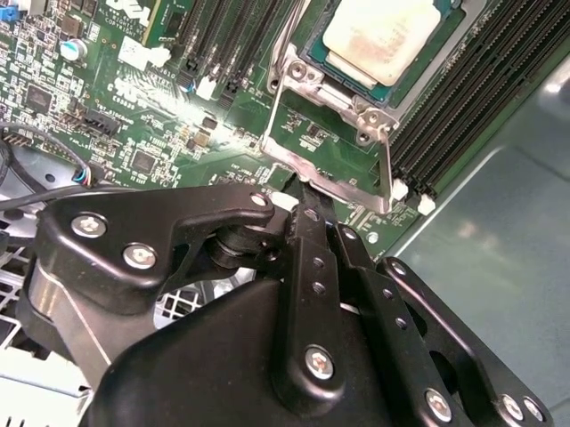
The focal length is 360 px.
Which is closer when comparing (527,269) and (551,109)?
(527,269)

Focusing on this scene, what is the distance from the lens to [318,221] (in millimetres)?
126

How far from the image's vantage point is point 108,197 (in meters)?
0.080

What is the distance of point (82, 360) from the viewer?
6.5 cm

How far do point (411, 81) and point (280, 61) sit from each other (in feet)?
0.217

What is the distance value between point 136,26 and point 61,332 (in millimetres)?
146

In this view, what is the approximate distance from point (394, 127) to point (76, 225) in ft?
0.533

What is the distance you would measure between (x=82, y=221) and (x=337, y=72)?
0.455 feet

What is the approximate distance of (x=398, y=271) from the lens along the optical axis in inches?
4.62

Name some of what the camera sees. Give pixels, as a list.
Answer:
- cpu cover [332, 178]

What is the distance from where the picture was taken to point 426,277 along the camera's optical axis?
0.655ft

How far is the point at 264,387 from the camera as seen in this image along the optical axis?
0.061 metres

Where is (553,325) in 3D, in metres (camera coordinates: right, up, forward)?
(0.103, -0.043, 0.133)

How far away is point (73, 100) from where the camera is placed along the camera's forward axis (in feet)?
0.583

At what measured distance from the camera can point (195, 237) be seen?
9.5cm

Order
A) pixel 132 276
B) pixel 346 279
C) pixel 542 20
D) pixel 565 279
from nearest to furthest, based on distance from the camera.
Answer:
pixel 132 276, pixel 346 279, pixel 565 279, pixel 542 20

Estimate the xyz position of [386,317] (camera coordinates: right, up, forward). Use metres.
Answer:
(0.024, -0.025, 0.084)

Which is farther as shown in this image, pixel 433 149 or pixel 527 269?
pixel 433 149
